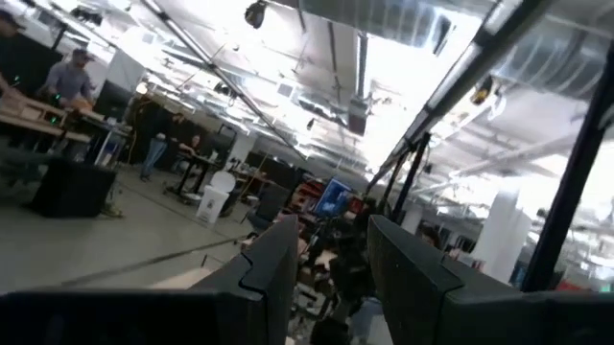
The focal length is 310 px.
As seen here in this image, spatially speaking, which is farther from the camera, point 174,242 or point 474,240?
point 474,240

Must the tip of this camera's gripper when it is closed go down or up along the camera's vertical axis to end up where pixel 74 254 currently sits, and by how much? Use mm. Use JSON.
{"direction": "down", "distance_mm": 668}

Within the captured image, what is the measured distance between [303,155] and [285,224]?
529.8cm

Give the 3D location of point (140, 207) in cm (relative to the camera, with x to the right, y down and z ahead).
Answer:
(-241.4, 46.4, 443.3)

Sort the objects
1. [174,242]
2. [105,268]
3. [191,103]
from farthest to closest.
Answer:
[191,103] > [174,242] > [105,268]

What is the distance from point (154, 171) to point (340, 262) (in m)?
5.438

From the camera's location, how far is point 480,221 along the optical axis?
4764 millimetres

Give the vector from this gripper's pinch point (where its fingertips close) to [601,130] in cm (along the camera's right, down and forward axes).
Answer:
(61.2, -11.4, 54.5)

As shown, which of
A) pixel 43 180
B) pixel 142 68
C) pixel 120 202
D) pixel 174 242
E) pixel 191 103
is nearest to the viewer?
pixel 43 180

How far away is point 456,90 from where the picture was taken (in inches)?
79.76

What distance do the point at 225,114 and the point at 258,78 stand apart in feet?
3.018

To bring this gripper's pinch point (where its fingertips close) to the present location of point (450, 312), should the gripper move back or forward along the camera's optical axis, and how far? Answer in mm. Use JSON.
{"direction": "back", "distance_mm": 52}

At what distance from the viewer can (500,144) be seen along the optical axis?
13.154 ft

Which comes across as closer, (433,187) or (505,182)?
(505,182)

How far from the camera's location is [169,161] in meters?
5.348

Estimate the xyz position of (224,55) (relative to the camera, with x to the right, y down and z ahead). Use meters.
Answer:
(-1.288, -1.825, 4.703)

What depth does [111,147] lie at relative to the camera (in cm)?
402.9

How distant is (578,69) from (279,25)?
2782 mm

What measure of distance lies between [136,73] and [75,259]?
10.261ft

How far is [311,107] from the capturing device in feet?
16.889

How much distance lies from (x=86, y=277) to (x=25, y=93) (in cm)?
226.8

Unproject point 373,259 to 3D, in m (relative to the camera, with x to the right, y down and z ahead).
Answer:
(0.020, 0.026, 0.095)

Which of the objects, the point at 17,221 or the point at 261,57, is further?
the point at 261,57

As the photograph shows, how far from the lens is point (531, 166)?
394.7 centimetres

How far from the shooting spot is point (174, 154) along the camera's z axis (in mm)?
5360

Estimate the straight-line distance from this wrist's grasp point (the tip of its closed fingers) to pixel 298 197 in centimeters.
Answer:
366.7

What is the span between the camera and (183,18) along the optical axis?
403.2 cm
